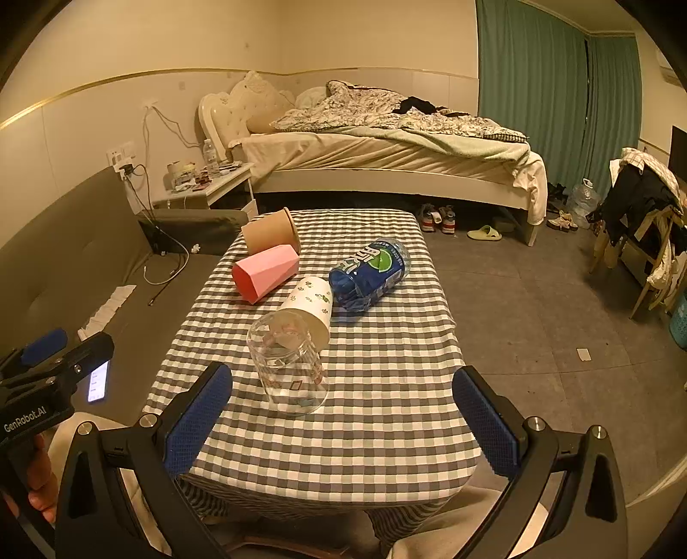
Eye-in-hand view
[INFO] the bed seen at (386, 150) → the blue-labelled cup seen at (371, 272) length: 1209 mm
[INFO] further back: the spot at (327, 109) or the blue-labelled cup seen at (371, 272): the spot at (327, 109)
[INFO] the checked table seen at (386, 420) distance from the spot at (256, 429): 136 mm
[INFO] the white printed paper cup seen at (309, 303) minus the checked table seen at (386, 420) depth: 49 mm
[INFO] the pink faceted cup seen at (265, 277) / the bedside table seen at (207, 192) distance: 909 mm
[INFO] sensor-to-pink faceted cup seen at (265, 277) distance: 367 mm
[INFO] the spot at (256, 429) distance from viewpoint: 238 mm
